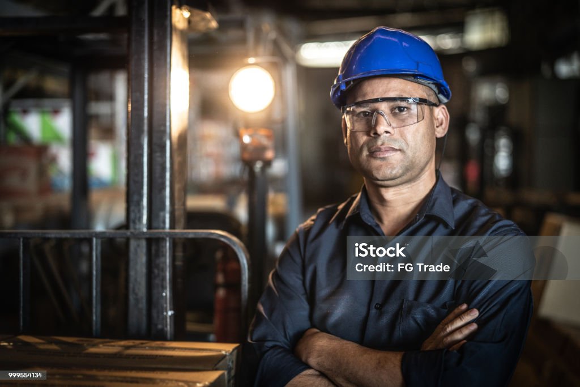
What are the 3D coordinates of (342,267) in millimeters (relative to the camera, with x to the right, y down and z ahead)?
(240, 340, 2137)

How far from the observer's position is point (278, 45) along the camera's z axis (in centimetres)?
530

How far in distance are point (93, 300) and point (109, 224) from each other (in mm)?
5293

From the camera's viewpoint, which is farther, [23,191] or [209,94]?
[209,94]

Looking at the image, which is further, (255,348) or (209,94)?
(209,94)

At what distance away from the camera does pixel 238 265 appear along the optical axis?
3.73 metres

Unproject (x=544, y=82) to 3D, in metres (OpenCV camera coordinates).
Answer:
(6.28, -2.74, 11.51)

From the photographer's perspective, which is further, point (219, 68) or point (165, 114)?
point (219, 68)

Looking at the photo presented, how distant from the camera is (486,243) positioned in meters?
1.89

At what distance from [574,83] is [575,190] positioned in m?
2.72

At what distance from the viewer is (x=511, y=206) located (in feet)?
24.0

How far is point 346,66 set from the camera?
2254 millimetres

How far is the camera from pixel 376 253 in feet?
6.98

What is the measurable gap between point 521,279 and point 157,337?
6.01 feet

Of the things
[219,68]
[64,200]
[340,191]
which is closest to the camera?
[219,68]

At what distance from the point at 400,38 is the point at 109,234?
174 cm

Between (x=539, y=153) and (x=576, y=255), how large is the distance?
8.87m

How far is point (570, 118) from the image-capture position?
11.5 m

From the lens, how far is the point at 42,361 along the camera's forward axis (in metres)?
2.03

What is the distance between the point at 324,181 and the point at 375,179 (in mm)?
18003

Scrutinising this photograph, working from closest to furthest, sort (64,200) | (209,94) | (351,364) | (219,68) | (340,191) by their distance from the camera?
(351,364), (219,68), (64,200), (209,94), (340,191)

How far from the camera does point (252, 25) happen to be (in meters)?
4.46

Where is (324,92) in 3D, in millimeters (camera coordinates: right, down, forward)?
(1432, -4238, 19500)
